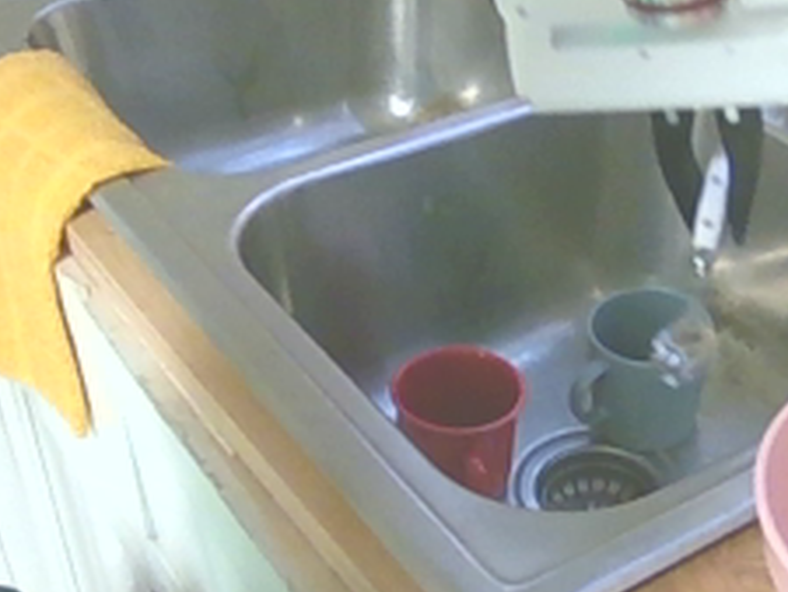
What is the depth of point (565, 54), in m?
0.710
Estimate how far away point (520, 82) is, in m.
0.731
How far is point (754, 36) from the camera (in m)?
0.667
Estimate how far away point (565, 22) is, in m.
0.700
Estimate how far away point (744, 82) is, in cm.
68.6
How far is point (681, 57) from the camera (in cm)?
68.9
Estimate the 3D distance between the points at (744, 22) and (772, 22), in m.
0.014
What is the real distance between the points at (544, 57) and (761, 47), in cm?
11.4
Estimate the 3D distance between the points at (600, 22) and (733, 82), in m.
0.073
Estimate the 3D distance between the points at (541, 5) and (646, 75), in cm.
6.4
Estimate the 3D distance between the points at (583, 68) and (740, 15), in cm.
8.9
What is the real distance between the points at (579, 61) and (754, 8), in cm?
9.7
